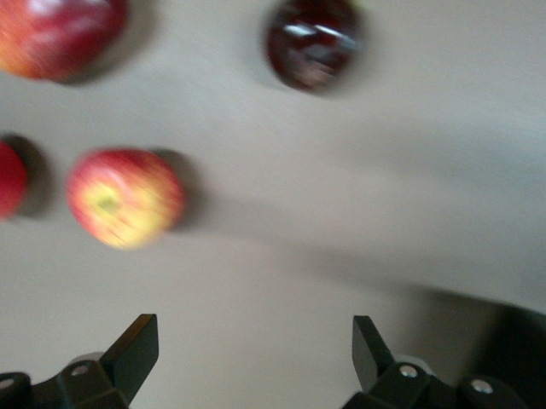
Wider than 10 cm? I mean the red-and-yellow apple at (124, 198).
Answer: no
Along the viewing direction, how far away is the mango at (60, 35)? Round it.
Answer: 22 cm
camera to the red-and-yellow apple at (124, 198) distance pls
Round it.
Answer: 23 cm
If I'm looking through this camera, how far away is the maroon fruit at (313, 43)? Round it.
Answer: 20 cm
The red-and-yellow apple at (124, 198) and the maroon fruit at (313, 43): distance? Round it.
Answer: 16 cm
